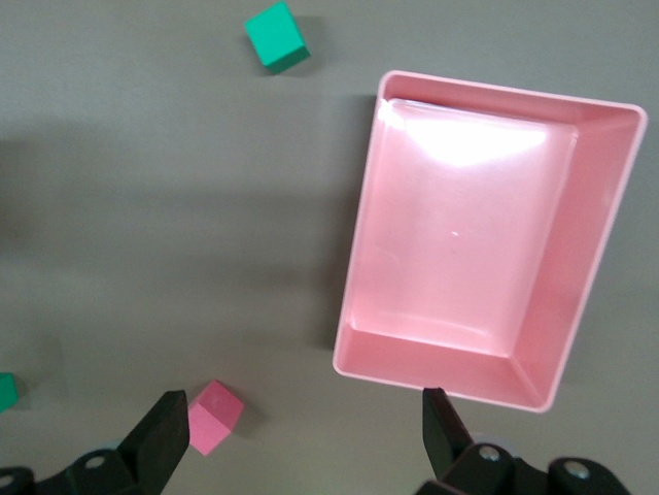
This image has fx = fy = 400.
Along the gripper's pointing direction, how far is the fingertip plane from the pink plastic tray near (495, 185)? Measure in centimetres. 31.9cm along the approach axis.
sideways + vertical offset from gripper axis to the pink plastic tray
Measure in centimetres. Adjust 20.8cm to the right and 9.9cm up.
